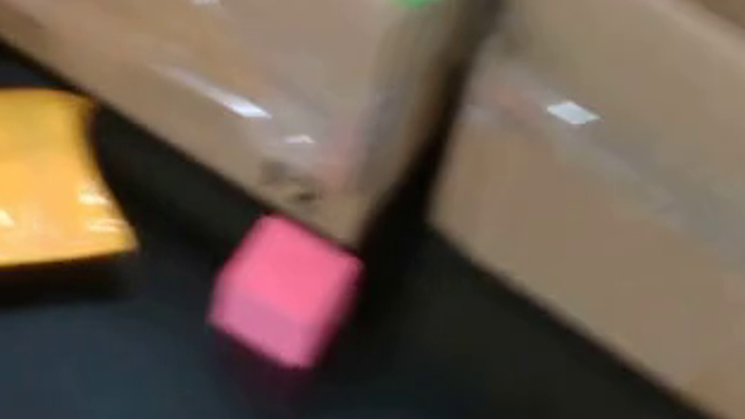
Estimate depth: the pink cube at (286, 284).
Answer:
around 545 mm
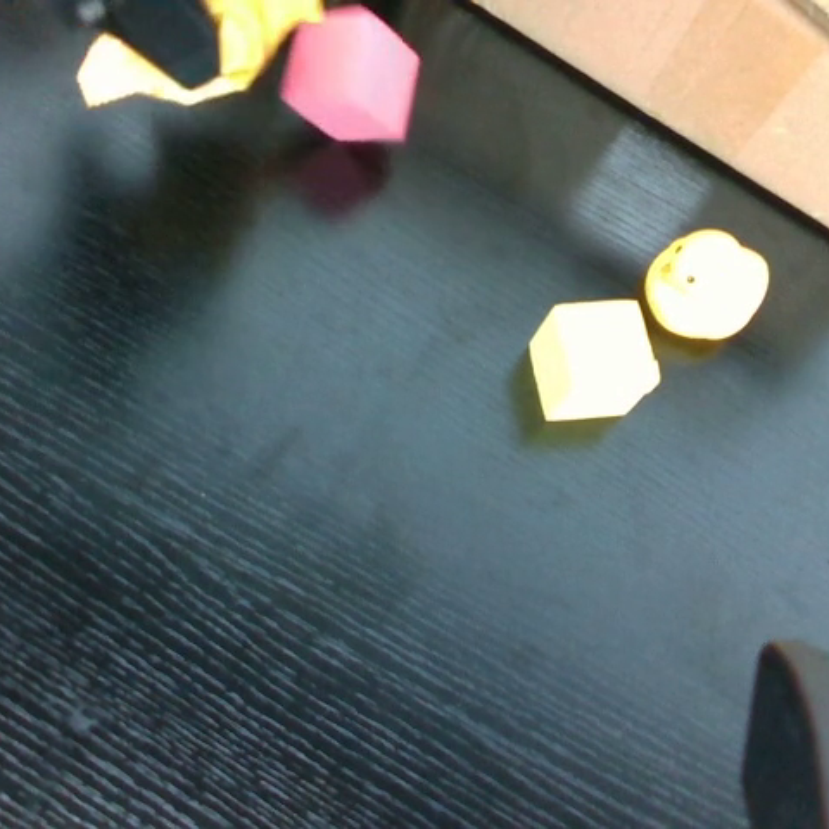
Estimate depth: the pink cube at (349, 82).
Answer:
around 426 mm
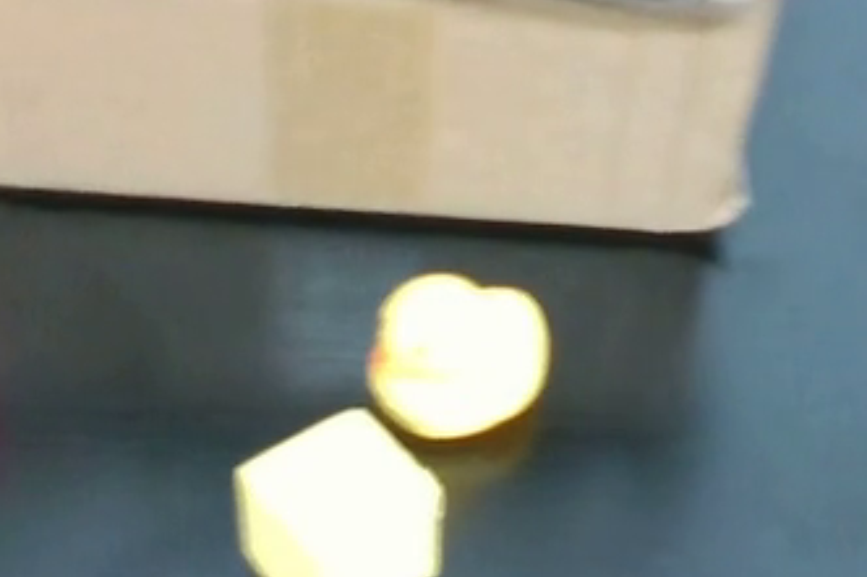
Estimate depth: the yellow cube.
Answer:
around 388 mm
